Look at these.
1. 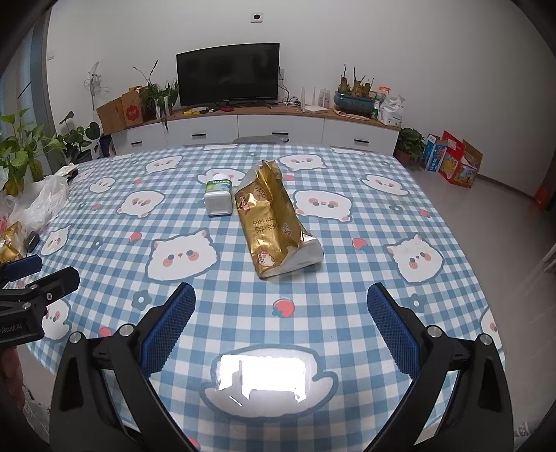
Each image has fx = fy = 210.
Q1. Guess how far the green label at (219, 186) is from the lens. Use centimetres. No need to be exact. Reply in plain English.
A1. Maybe 31 cm.

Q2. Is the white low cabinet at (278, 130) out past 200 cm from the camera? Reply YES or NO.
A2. NO

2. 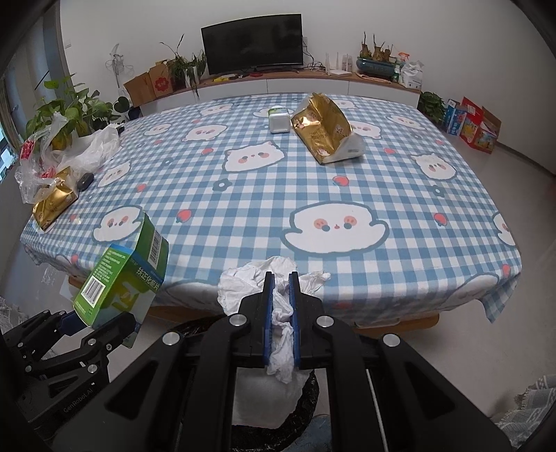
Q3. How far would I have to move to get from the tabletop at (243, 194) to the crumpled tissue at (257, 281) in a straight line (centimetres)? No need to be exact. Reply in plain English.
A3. I'd say 19 cm.

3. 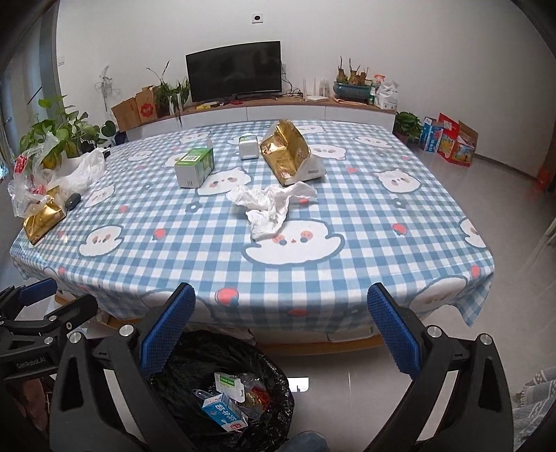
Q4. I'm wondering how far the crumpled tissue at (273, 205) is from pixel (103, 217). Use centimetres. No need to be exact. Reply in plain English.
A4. Straight line: 35 cm.

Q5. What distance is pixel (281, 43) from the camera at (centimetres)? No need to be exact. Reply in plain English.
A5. Close to 117 cm.

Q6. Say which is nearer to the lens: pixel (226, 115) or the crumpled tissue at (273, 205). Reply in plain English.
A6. the crumpled tissue at (273, 205)

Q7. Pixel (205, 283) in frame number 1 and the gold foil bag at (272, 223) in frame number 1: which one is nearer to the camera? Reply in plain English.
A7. Pixel (205, 283) in frame number 1 sits closer.

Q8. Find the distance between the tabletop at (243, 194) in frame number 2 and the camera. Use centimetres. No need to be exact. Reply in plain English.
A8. Its depth is about 29 cm.

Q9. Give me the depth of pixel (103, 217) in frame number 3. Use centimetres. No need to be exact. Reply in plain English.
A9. Maybe 32 cm.

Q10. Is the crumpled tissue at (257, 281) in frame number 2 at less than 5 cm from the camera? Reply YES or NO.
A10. NO

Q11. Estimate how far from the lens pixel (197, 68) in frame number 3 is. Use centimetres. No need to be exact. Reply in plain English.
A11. The camera is 121 cm from pixel (197, 68) in frame number 3.

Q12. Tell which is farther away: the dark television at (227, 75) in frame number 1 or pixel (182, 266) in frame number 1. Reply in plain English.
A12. The dark television at (227, 75) in frame number 1 is the farther one.

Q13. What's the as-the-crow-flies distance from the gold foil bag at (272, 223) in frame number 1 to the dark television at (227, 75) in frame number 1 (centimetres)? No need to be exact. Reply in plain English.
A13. About 139 cm, straight-line.

